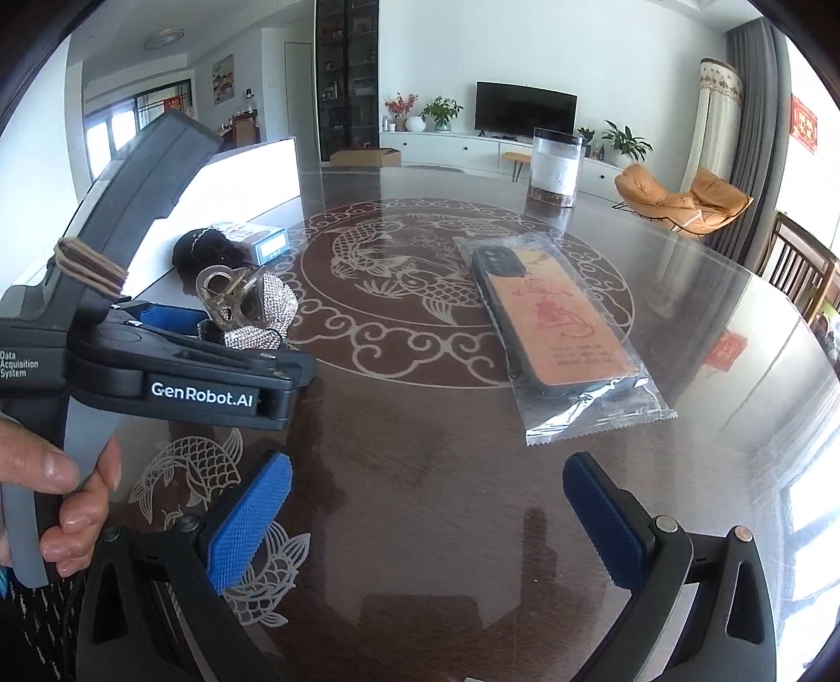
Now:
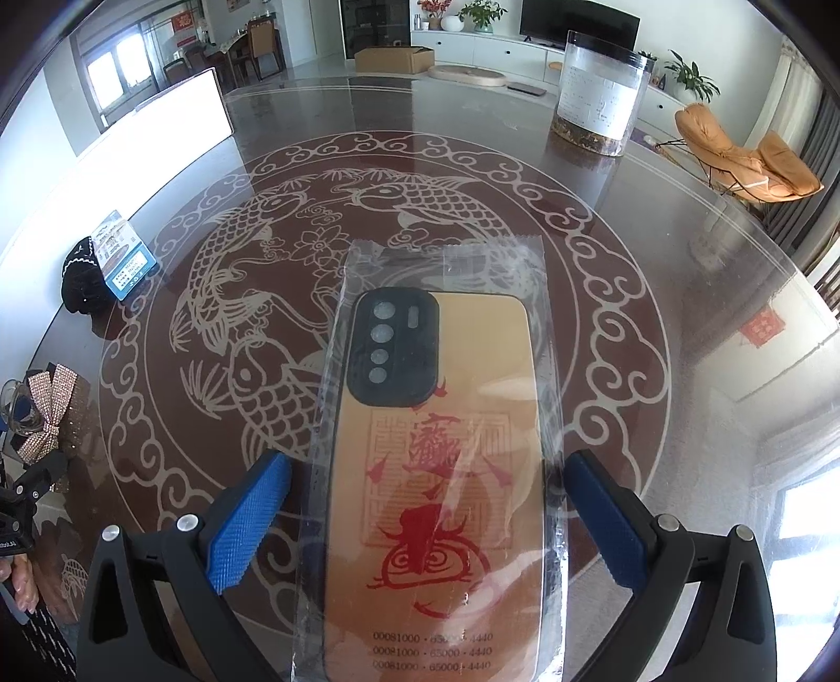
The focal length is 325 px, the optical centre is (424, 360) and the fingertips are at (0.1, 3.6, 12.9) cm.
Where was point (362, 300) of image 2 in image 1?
[478, 250]
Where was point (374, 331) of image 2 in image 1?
[489, 258]
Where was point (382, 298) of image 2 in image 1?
[487, 249]
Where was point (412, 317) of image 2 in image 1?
[503, 255]
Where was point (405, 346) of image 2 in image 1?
[505, 262]
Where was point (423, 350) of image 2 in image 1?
[514, 264]
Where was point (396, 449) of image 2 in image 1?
[522, 287]
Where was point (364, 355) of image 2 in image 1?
[490, 264]
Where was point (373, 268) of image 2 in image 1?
[469, 246]
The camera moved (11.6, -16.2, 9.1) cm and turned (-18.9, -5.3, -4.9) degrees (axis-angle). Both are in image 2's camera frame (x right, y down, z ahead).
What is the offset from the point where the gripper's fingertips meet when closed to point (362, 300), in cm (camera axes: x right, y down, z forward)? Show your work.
Same point in image 1: (478, 250)
Lens distortion: small
With the camera's turn undone = (478, 250) rotated by (18.9, 5.3, 4.9) degrees = (540, 113)
Disparity in y = 113 - 300 = -187 px
Pixels from centre = 113 - 360 = -247 px
Depth = (focal length * move down - pixels from centre * move ahead) / disparity = (325 * (-16.2) - (-247) * 9.1) / (-187) = (-5265 - (-2247.7)) / (-187) = -3017.3 / (-187) = 16.1 cm
Right of the camera = (x - centre x) * depth / focal length = (362 - 424) * 16.1 / 325 = -3.1 cm
Down from the camera = (y - centre y) * depth / focal length = (300 - 360) * 16.1 / 325 = -3.0 cm
Offset = (right, down, depth) - fingertips = (-3.1, -3.0, 16.1) - (0.1, 3.6, 12.9) = (-3.2, -6.6, 3.2) cm
If I closed now, would that point be between the fingertips? no
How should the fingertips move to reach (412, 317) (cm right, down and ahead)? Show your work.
Same point in image 1: (503, 255)
Lens distortion: too large to triangulate
Depth by eye ≈ 14.4 cm
Right of the camera = (x - centre x) * depth / focal length = (412 - 424) * 14.4 / 325 = -0.5 cm
Down from the camera = (y - centre y) * depth / focal length = (317 - 360) * 14.4 / 325 = -1.9 cm
Offset = (right, down, depth) - fingertips = (-0.5, -1.9, 14.4) - (0.1, 3.6, 12.9) = (-0.6, -5.5, 1.5) cm
If I closed now, would that point be between the fingertips? no
